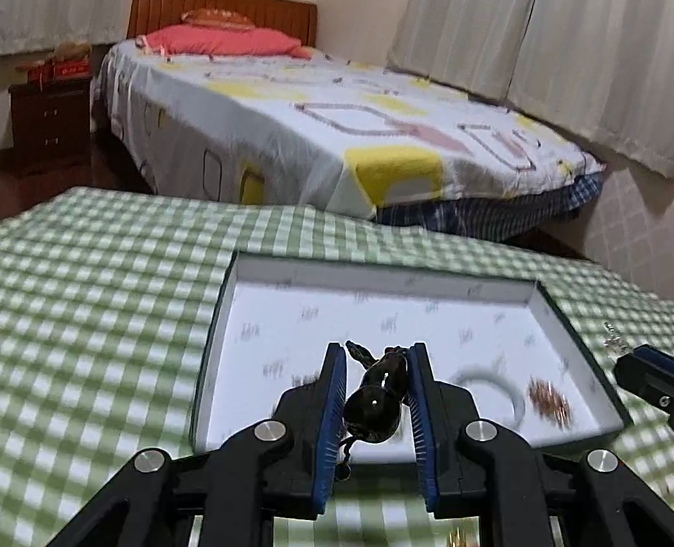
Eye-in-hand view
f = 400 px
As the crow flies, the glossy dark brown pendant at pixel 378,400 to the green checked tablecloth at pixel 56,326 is 0.315 meters.
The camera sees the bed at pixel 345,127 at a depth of 0.699 meters.
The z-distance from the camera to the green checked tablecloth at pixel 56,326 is 0.285 meters.
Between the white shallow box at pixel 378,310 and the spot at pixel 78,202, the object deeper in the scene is the spot at pixel 78,202.
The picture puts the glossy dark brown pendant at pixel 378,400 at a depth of 0.110 meters.
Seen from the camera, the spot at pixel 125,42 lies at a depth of 1.707 meters.
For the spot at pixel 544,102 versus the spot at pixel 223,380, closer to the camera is the spot at pixel 223,380.
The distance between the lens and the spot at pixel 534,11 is 1.378 meters.
